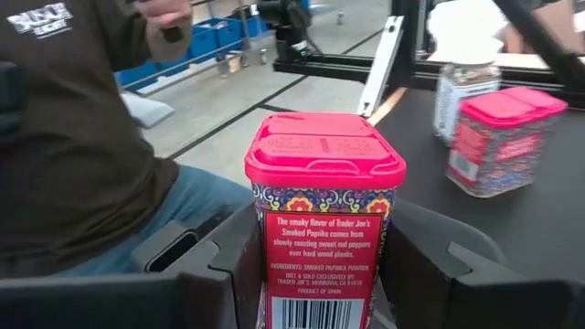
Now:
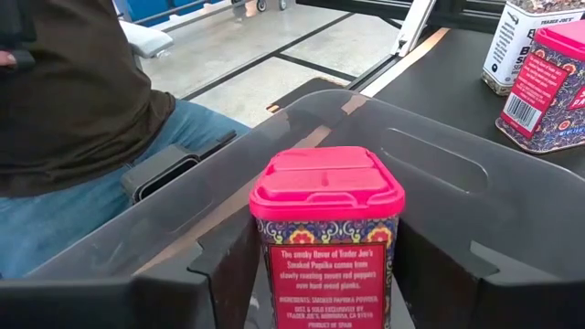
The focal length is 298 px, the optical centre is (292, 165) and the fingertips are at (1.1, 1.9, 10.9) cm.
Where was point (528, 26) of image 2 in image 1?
[459, 95]
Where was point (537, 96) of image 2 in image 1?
[471, 153]
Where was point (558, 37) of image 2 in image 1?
[476, 110]
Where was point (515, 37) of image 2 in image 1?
[452, 102]
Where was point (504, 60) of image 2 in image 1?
[448, 120]
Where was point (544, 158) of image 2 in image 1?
[489, 201]
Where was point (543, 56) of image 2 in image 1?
[469, 123]
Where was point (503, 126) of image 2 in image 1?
[452, 177]
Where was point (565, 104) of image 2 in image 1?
[493, 159]
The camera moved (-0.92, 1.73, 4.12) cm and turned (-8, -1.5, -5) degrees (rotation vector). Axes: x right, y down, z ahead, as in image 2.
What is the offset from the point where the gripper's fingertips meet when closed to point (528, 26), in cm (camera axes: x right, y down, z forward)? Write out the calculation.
Match in image 1: (459, 95)
Lens distortion: small
With the camera's turn undone = (459, 95) rotated by (8, 1.5, 5) degrees = (484, 64)
Shift in x = 484 - 528 = -44 px
Pixels from centre = 484 - 292 = 192 px
Depth = (focal length * move right - pixels from centre * move ahead) / shift = (298 * (-0.92) - 192 * 4.12) / (-44) = (-274.16 - 791.04) / (-44) = -1065.2 / (-44) = 24.2 cm
Right of the camera ~ 19.5 cm
Down from the camera ~ -11.4 cm
Offset = (right, down, depth) - fingertips = (19.5, -11.4, 24.2) - (1.1, 1.9, 10.9) = (18.4, -13.3, 13.3) cm
Is that point where the fingertips would close? no
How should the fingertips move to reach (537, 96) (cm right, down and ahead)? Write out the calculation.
Match in image 1: (471, 153)
Lens distortion: small
With the camera's turn undone = (471, 153) rotated by (8, 1.5, 5) degrees = (486, 127)
Shift in x = 486 - 537 = -51 px
Pixels from centre = 486 - 292 = 194 px
Depth = (focal length * move right - pixels from centre * move ahead) / shift = (298 * (-0.92) - 194 * 4.12) / (-51) = (-274.16 - 799.28) / (-51) = -1073.44 / (-51) = 21.0 cm
Right of the camera ~ 17.5 cm
Down from the camera ~ -4.9 cm
Offset = (right, down, depth) - fingertips = (17.5, -4.9, 21.0) - (1.1, 1.9, 10.9) = (16.4, -6.8, 10.1) cm
Is that point where the fingertips would close? no
